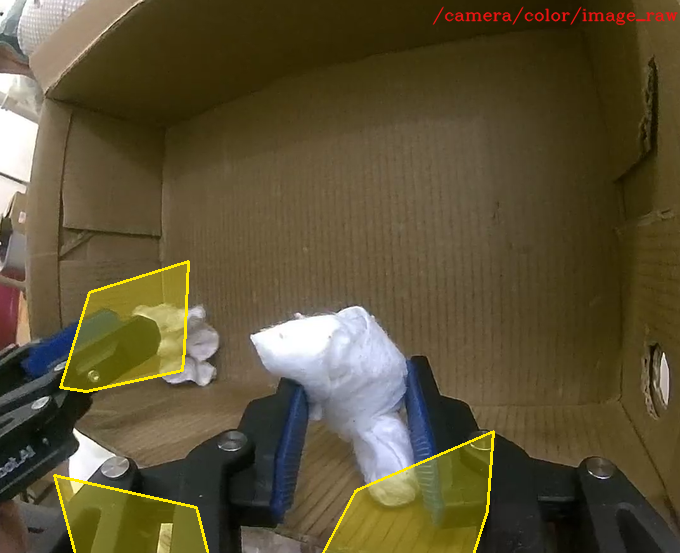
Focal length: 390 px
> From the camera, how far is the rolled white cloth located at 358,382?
Approximately 10.2 cm
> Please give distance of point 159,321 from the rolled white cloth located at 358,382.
Approximately 13.7 cm
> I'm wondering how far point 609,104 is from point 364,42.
Approximately 11.5 cm
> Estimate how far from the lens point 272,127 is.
Approximately 20.8 cm
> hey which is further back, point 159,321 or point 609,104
Point 159,321
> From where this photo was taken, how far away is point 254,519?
Approximately 6.5 cm
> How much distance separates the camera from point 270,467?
Approximately 7.3 cm
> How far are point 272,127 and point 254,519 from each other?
Approximately 19.6 cm
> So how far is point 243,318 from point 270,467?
Approximately 14.9 cm
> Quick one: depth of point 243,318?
Approximately 21.6 cm
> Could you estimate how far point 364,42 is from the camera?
Approximately 16.4 cm
